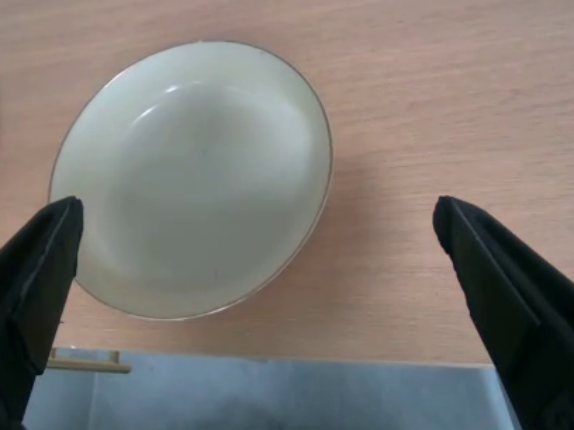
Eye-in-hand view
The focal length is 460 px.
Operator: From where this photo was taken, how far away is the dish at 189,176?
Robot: Estimated at 25.9 cm.
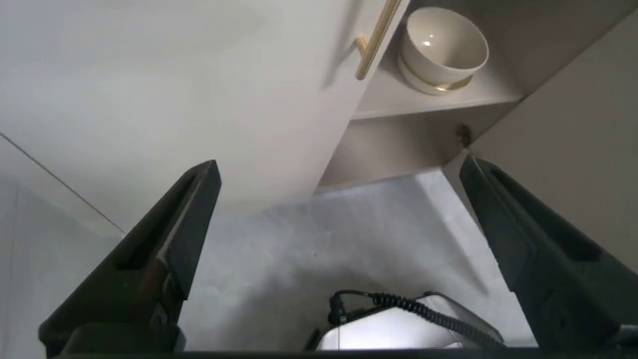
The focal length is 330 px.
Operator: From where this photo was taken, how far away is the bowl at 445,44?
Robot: Estimated at 60.6 cm.
